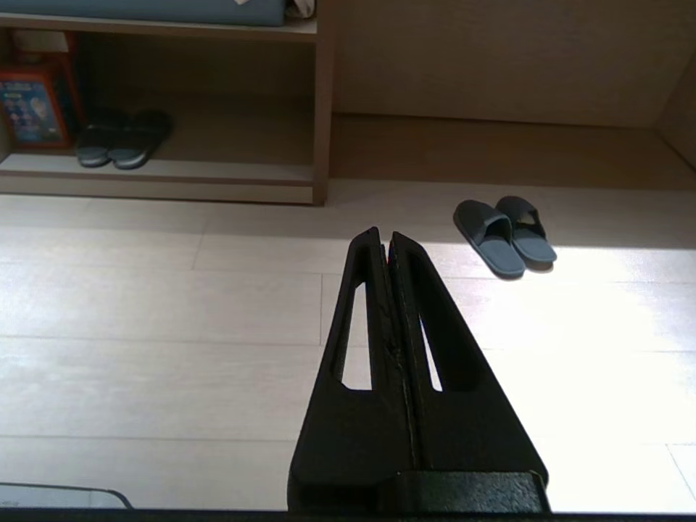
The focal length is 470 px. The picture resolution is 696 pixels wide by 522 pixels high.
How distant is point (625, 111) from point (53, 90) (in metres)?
1.748

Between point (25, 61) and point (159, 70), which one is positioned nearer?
point (25, 61)

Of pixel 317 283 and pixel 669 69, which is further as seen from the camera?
pixel 669 69

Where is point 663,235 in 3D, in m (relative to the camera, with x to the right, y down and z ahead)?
(0.832, -0.066, 1.218)

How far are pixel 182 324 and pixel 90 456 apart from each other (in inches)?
10.97

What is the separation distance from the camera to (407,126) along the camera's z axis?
61.74 inches

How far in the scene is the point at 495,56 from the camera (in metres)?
1.485

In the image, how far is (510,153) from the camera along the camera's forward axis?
4.849 feet

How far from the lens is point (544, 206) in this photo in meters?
1.287

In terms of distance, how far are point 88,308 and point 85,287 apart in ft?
0.202

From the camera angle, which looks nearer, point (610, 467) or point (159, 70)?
point (610, 467)

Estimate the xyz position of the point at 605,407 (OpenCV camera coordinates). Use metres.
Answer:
(0.469, 0.266, 0.841)

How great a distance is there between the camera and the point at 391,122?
1588 mm

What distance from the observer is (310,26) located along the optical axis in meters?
0.968

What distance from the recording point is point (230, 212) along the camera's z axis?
3.905ft

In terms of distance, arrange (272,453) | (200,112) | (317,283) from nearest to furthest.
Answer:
(272,453) → (317,283) → (200,112)

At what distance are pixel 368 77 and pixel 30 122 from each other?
3.193 ft

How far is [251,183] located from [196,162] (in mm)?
165

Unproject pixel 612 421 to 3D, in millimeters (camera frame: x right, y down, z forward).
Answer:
(469, 285, 820)

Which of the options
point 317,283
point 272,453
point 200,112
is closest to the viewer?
point 272,453

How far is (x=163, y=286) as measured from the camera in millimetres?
994

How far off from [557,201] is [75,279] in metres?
1.229

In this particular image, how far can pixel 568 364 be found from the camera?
2.976 feet
